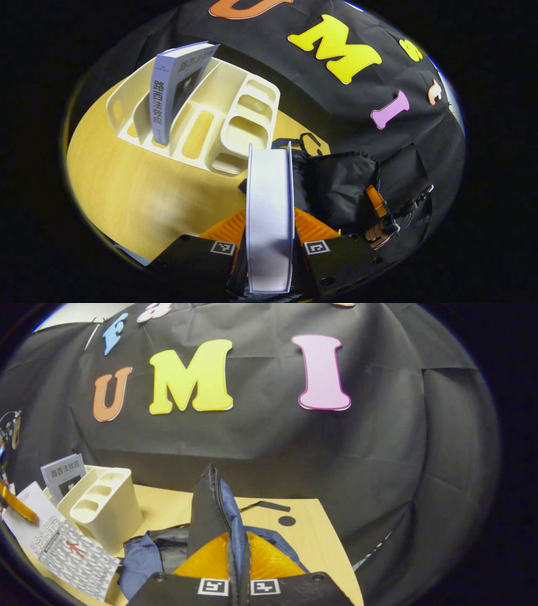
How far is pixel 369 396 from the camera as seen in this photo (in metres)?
0.490

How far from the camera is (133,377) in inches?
21.81

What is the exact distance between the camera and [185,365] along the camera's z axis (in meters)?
0.539

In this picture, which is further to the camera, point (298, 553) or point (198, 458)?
point (198, 458)

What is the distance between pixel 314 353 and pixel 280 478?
48.9 cm

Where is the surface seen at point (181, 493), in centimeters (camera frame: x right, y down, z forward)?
(-35.8, 17.8, 65.4)

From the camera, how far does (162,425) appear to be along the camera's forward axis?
0.592 meters

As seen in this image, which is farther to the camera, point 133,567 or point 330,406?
point 330,406

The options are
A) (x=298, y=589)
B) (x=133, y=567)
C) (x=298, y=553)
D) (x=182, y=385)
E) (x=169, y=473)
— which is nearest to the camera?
(x=298, y=589)

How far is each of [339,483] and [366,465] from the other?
0.407 ft

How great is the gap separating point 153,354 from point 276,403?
1.927 feet

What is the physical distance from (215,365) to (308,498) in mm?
647

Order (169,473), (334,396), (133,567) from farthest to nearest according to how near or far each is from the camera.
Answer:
(169,473)
(334,396)
(133,567)

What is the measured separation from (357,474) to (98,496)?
81.6cm

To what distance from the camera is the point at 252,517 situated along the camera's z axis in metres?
0.541

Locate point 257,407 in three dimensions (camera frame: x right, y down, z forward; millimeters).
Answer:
(-31, -168, 551)

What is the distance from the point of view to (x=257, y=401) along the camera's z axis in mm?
548

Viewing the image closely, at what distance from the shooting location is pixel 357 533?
0.626 metres

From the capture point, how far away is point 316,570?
323 millimetres

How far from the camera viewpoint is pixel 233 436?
580 millimetres

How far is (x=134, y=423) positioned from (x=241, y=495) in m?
0.581

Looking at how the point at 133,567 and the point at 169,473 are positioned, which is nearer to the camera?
the point at 133,567

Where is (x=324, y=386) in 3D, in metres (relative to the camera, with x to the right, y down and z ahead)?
(0.176, -0.235, 0.488)
